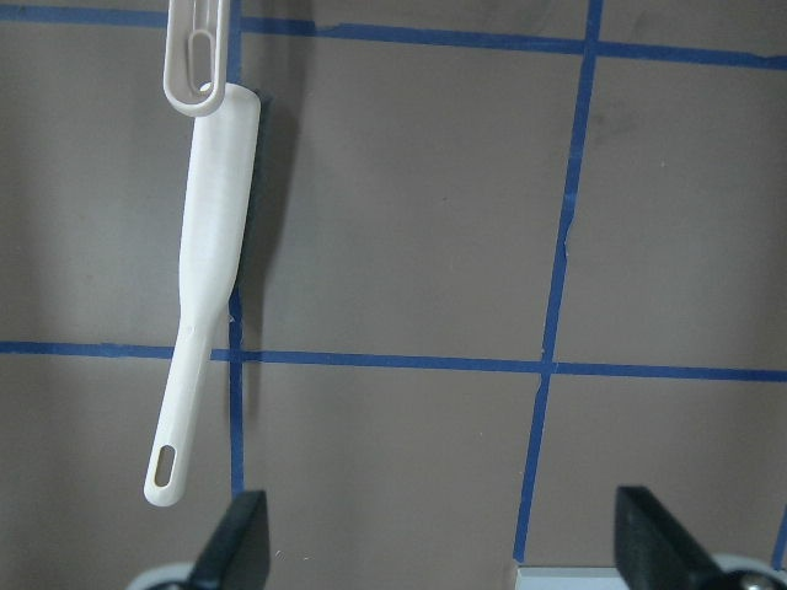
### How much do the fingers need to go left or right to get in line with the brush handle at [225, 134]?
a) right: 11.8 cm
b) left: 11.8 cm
b

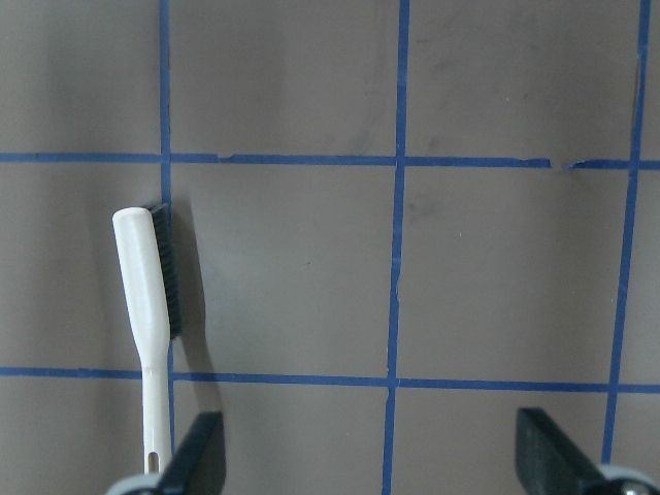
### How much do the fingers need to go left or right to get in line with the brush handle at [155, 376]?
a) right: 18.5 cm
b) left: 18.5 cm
b

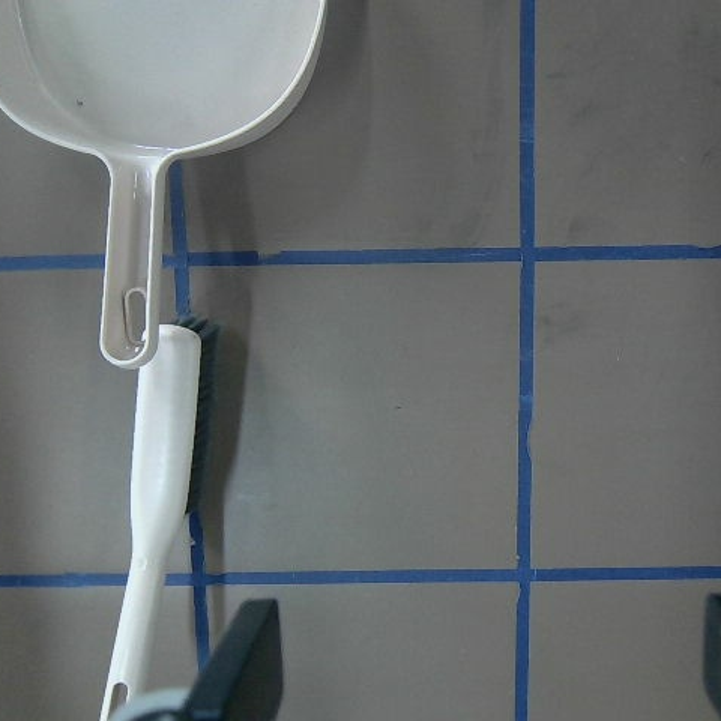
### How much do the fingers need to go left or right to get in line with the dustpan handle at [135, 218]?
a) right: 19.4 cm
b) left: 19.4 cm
b

